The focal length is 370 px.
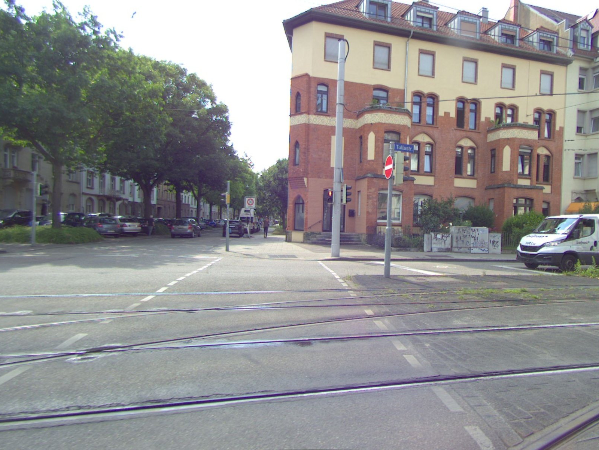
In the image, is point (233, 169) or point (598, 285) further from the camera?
point (233, 169)

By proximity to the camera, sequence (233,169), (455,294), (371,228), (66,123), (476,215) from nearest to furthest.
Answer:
1. (455,294)
2. (66,123)
3. (371,228)
4. (476,215)
5. (233,169)

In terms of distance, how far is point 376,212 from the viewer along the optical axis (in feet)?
91.1

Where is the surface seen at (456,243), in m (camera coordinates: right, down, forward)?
(8.73, 1.01, 20.01)

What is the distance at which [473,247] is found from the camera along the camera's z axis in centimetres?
2022

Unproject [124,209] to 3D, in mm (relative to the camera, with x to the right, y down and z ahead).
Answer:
(-29135, -2523, 63256)

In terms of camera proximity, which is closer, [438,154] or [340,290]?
[340,290]

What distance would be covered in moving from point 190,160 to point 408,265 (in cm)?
2379

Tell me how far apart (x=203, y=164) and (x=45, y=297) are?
111ft

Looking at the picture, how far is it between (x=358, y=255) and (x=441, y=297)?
8.96 meters

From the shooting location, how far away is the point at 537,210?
24.7 m

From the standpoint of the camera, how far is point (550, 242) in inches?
530

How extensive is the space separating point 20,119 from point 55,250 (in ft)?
21.2

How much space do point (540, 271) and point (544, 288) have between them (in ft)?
12.5

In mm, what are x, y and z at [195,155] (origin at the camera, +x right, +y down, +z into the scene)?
(-9360, -6101, 34035)

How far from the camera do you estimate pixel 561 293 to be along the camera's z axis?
786 centimetres

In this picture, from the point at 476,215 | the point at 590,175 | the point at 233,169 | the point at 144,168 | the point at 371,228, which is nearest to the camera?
the point at 371,228

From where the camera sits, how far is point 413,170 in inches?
1037

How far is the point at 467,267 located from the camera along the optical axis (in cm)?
1313

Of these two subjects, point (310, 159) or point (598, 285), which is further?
point (310, 159)

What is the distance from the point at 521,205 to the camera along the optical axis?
26.3 metres

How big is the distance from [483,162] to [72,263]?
88.6ft

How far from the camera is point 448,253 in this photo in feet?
60.2
